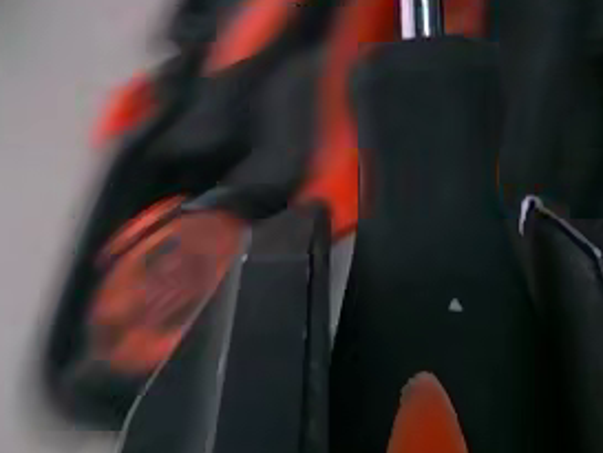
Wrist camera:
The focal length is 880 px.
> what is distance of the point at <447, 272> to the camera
about 3.2 inches
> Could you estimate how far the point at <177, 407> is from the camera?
about 2.6 inches
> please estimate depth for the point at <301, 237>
about 3.4 inches
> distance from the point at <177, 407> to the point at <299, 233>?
about 1.0 inches
